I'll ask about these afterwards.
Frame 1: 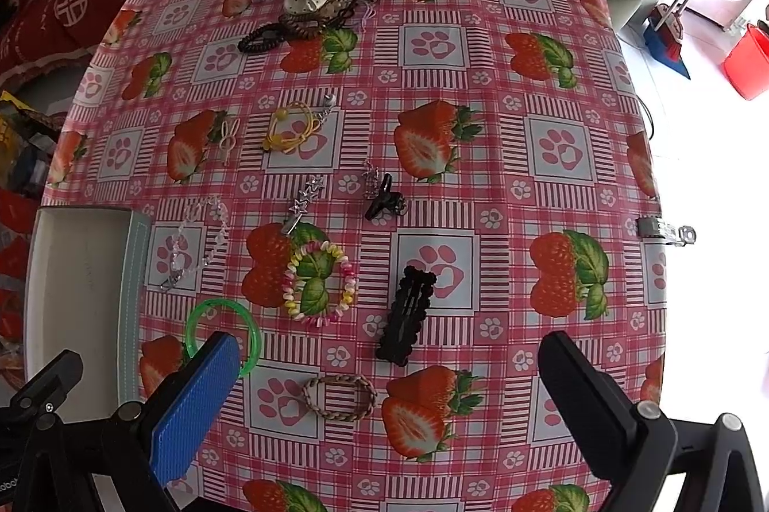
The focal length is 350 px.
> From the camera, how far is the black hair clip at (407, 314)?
Around 281 millimetres
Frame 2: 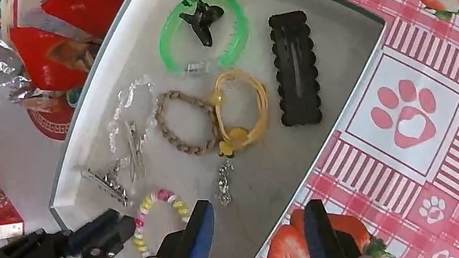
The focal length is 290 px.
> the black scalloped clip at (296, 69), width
Around 28 millimetres
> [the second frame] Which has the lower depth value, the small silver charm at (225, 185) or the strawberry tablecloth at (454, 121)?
The strawberry tablecloth
